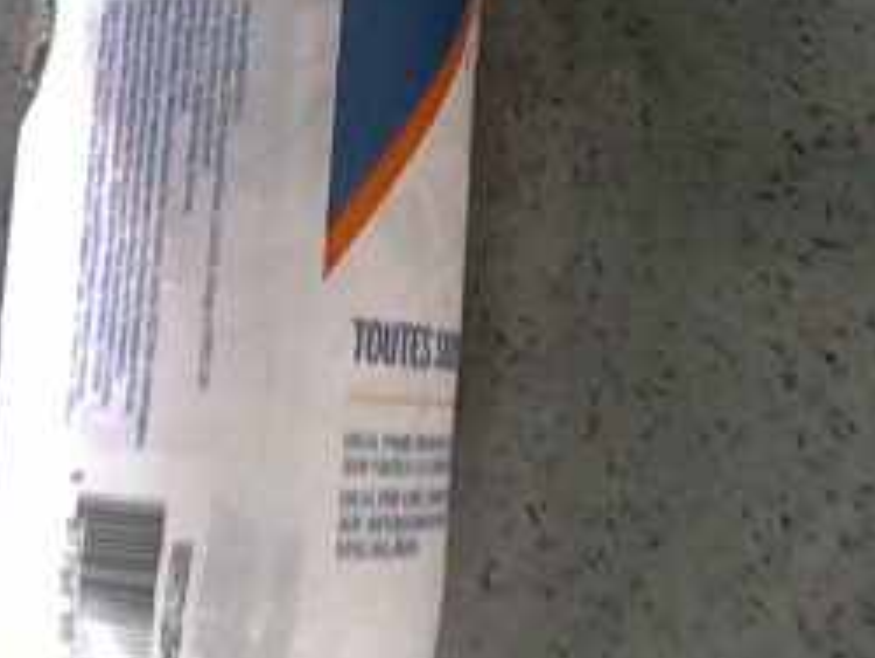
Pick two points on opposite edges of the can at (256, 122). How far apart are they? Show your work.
Physical size ≈ 6.8 cm
Opposite edges: (28, 100), (470, 143)
Size in the image = sqrt((470 - 28)^2 + (143 - 100)^2) = 444 px
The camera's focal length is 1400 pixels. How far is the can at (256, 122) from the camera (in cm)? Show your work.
Depth = focal length * physical size / size in the image = 1400 * 6.8 / 444 = 21.4 cm
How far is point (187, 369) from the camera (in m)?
0.19
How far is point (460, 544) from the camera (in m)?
0.25
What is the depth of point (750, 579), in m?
0.23
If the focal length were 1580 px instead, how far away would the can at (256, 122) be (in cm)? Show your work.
Depth = focal length * physical size / size in the image = 1580 * 6.8 / 444 = 24.2 cm
